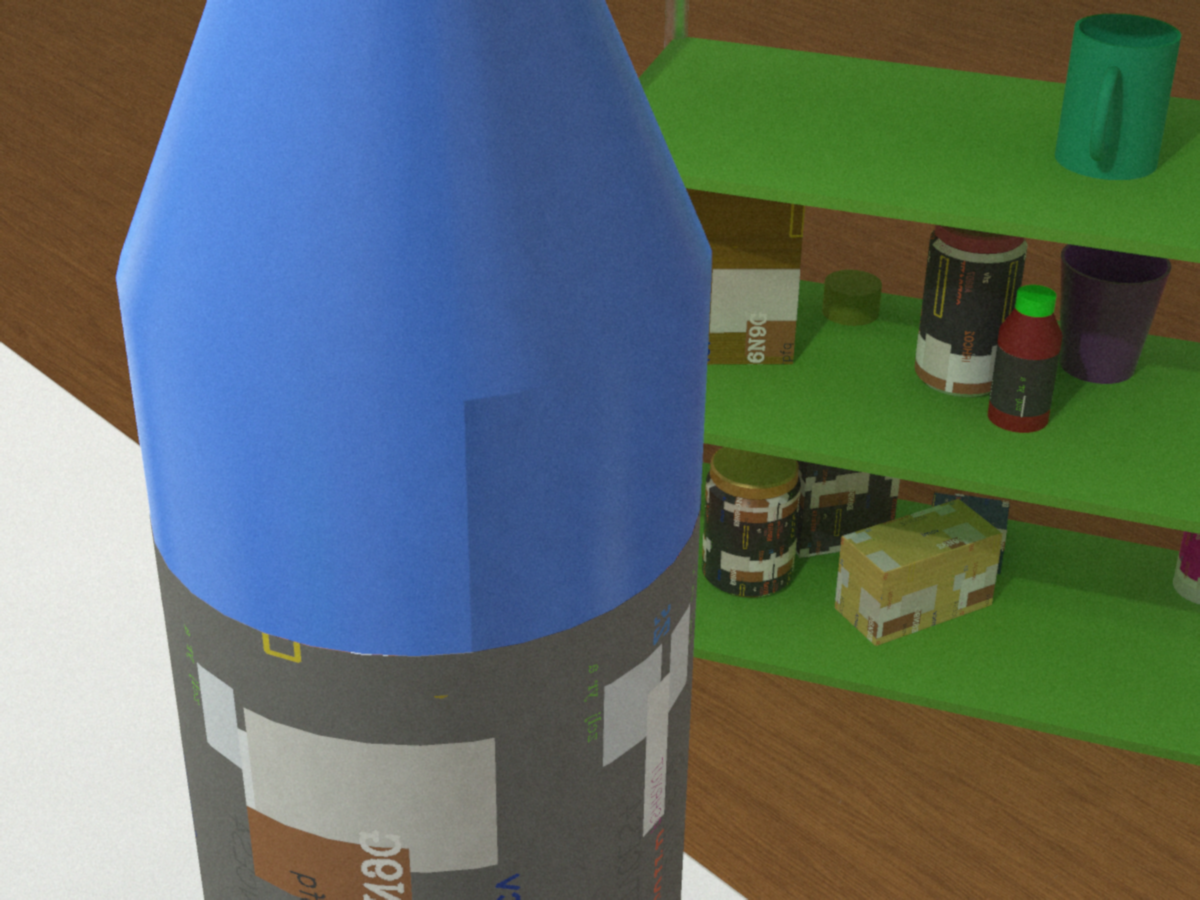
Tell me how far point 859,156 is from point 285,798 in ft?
3.97

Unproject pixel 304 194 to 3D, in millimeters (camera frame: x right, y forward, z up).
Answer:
(-33, 204, 28)

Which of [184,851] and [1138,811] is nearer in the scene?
[184,851]

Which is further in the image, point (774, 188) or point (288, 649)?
point (774, 188)

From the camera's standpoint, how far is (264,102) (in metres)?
0.20

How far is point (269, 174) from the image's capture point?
8.07 inches

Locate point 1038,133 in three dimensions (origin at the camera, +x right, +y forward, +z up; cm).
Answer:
(34.3, 144.2, 24.8)

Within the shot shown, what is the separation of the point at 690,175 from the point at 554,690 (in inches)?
45.55

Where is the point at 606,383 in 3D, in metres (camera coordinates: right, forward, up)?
(0.001, 0.215, 0.008)

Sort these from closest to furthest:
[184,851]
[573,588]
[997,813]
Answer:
[573,588] < [184,851] < [997,813]

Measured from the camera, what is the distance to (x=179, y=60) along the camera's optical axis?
2.81 meters

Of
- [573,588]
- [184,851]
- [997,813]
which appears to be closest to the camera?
[573,588]

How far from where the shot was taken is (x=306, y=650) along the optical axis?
227 millimetres

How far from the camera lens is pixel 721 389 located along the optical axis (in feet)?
5.03

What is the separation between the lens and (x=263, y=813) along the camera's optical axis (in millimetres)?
247

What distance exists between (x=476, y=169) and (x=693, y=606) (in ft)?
0.27

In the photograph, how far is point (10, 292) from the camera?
215.7cm

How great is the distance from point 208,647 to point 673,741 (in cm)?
6.8

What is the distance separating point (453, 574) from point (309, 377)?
0.03m

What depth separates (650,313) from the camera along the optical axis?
218 millimetres

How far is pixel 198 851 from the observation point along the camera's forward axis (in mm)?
274

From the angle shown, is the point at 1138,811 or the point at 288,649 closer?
the point at 288,649
